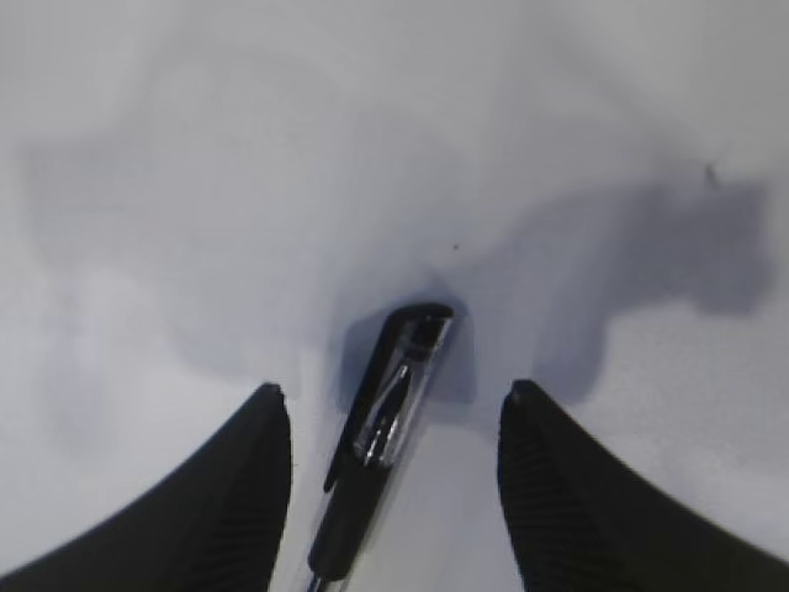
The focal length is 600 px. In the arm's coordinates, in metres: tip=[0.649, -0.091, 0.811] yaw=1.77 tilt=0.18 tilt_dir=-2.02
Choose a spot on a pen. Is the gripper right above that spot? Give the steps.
Pen: pixel (412, 336)
Going straight down, the gripper lands at: (394, 384)
Error right in the image ≈ 0.003 m
Error up in the image ≈ 0.011 m
Image right, in the arm's axes = (cos(yaw), sin(yaw)) = (cos(1.77), sin(1.77)) = (-0.198, 0.980)
Image up, in the arm's axes = (-sin(yaw), cos(yaw)) = (-0.980, -0.198)
Move = error right × image right + error up × image up = 0.003 × (-0.198, 0.980) + 0.011 × (-0.980, -0.198) = (-0.011, 0.001) m
Target = tip + move = (0.649, -0.091) + (-0.011, 0.001) = (0.638, -0.090) m
Length of the move = √((-0.011)² + 0.001²) = 0.011 m
Lined up (within 0.02 m)? 0.011 < 0.02, so yes
